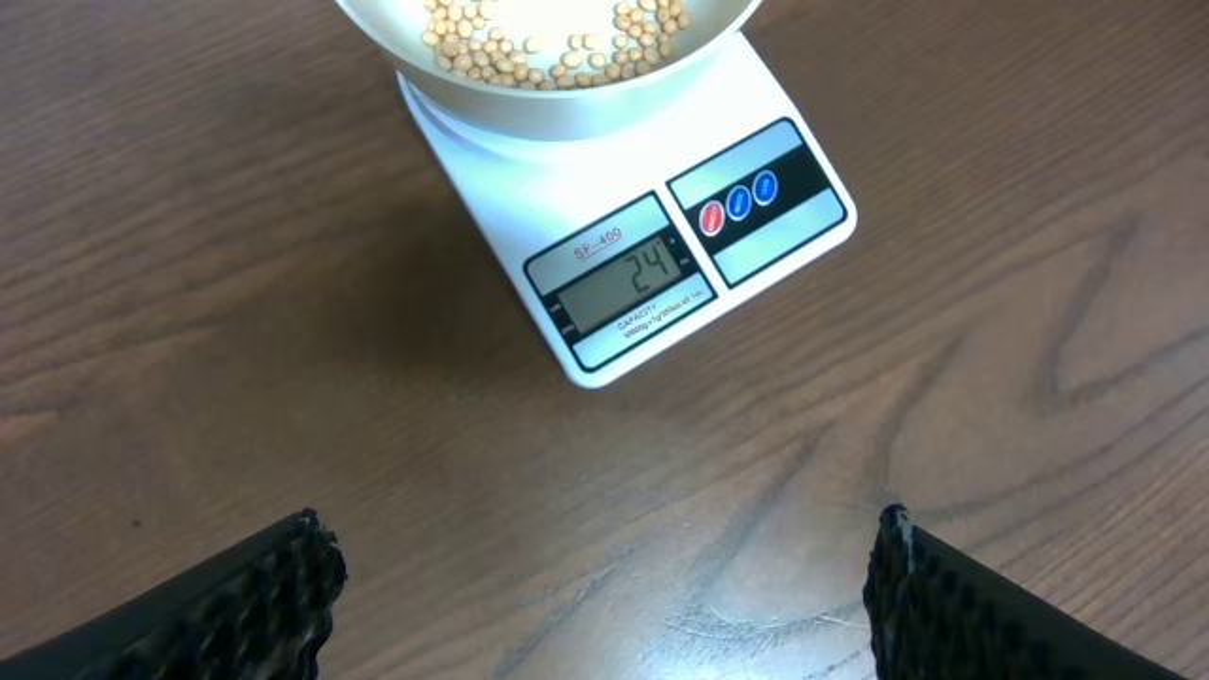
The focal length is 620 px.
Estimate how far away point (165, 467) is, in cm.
25.7
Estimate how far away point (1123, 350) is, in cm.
28.4
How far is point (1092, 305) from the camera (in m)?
0.288
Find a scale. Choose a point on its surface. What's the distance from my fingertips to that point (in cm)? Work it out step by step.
Where the fingertips would meet: pixel (604, 557), depth ≈ 9.5 cm
Scale: pixel (648, 220), depth ≈ 26.7 cm
Forward = object depth - fingertip depth = 26.7 - 9.5 = 17.2 cm
Right of the fingertips ≈ 1.8 cm
Down from the fingertips ≈ -8.6 cm
Straight-line distance = √(forward² + right² + down²) = √(17.2² + 1.8² + (-8.6)²) = 19.3 cm
